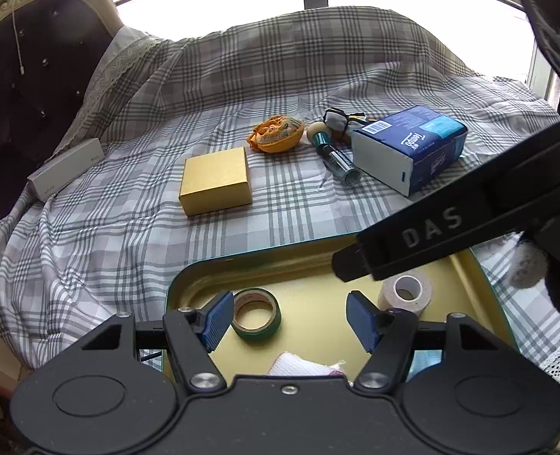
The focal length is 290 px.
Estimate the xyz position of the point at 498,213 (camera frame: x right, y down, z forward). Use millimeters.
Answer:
(57, -4, 59)

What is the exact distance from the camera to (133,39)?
51.2 centimetres

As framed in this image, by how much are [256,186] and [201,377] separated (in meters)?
0.335

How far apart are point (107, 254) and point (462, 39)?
3.878ft

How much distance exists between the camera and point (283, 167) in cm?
40.7

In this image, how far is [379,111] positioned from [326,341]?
1.426 ft

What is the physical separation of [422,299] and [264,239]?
0.178 m

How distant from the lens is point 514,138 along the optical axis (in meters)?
0.418

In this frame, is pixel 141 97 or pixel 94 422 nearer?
pixel 94 422

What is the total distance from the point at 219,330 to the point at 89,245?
330mm

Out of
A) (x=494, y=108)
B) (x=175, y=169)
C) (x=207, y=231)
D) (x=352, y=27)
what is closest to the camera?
(x=207, y=231)

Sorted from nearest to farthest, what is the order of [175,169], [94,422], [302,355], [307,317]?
[94,422]
[302,355]
[307,317]
[175,169]

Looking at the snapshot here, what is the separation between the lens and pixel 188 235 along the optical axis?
334mm

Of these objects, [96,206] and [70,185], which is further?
[70,185]

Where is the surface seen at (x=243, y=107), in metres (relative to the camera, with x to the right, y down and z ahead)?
(-0.084, -0.268, 0.601)

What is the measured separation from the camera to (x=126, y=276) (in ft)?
1.008

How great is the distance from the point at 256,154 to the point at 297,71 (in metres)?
0.310

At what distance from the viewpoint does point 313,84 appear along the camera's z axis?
61.5 centimetres

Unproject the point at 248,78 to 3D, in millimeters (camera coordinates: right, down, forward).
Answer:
(-75, -349, 606)

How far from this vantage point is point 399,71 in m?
0.593

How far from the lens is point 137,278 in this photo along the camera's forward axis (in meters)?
0.302

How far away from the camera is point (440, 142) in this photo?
0.319 metres

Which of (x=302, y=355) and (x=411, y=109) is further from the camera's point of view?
(x=411, y=109)
